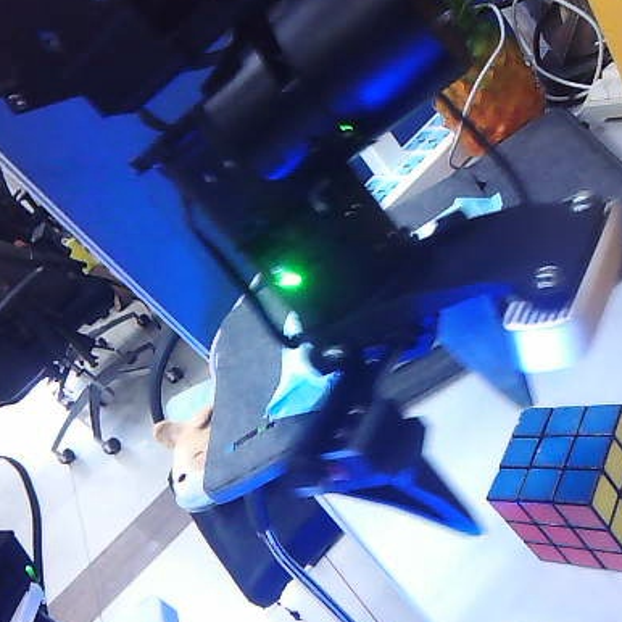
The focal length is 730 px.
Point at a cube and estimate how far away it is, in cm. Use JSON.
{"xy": [582, 484], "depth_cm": 32.8}
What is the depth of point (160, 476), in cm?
266.1
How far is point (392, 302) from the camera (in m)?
0.265
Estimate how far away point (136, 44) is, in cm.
22.4
